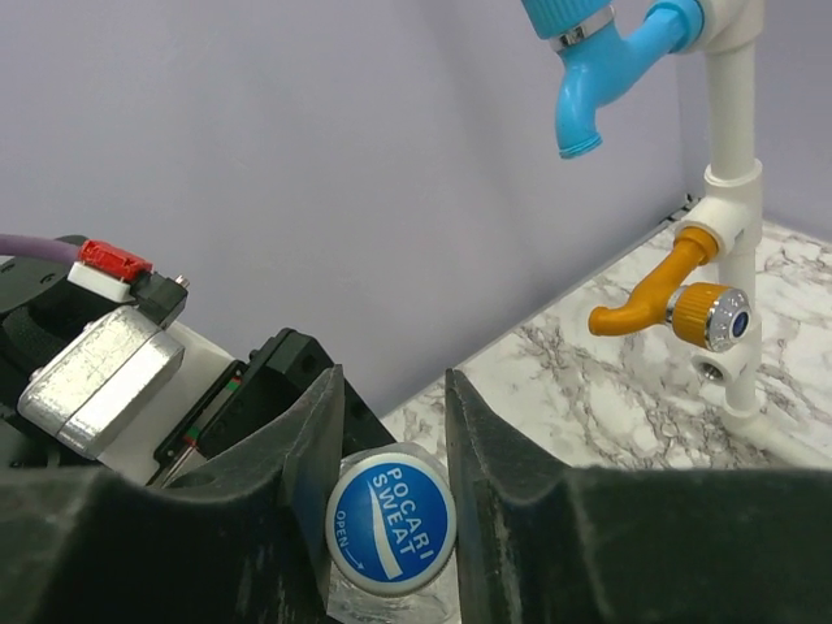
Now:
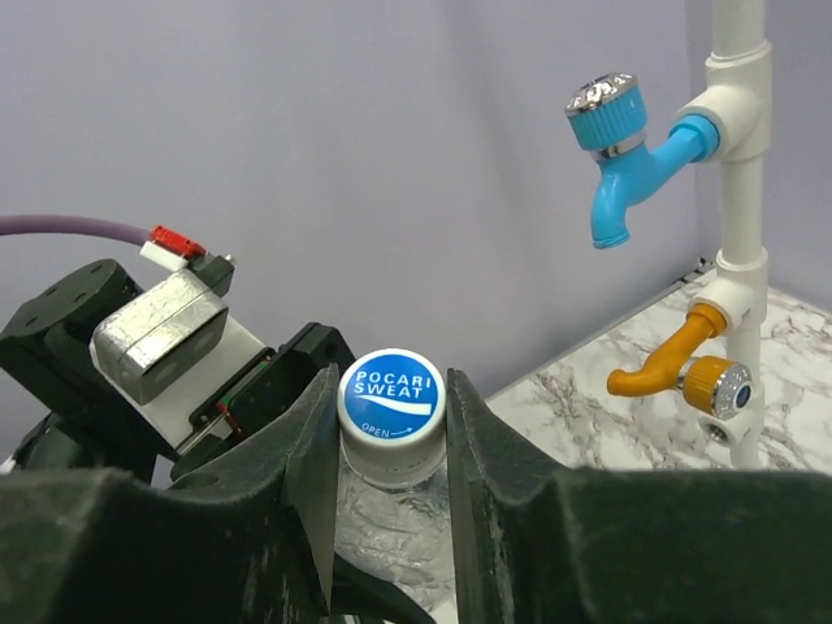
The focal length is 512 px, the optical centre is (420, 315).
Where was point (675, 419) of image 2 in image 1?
[667, 363]
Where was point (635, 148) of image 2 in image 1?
[602, 30]
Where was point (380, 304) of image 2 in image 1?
[348, 262]
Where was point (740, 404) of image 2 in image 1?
[737, 334]
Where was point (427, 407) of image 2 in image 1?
moved
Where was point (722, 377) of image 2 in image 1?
[715, 304]
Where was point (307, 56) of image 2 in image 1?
out of view
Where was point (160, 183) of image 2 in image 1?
[84, 139]
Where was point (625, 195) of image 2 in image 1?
[594, 92]
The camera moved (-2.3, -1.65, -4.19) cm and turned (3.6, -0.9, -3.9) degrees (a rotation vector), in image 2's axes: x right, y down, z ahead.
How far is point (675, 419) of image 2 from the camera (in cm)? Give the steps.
Match in image 1: (667, 363)
Lens distortion: small
With the camera's turn undone = (667, 363) rotated by (-3.6, 0.9, 3.9) degrees = (674, 413)
Disparity in y = 413 − 419 = -6 px, too small to triangulate
Estimated depth ≈ 65.5 cm
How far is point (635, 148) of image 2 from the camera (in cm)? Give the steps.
Match in image 1: (602, 30)
Lens distortion: small
With the camera's turn undone = (602, 30) rotated by (-3.6, 0.9, 3.9) degrees = (623, 82)
Disparity in y = 82 − 148 = -66 px
Pixels from centre = 82 − 315 = -233 px
Depth = (focal length × move down − pixels from centre × move ahead) / disparity = (512 × (-1.65) − (-233) × (-4.19)) / (-66) = (-844.8 − 976.27) / (-66) = -1821.07 / (-66) = 27.6 cm
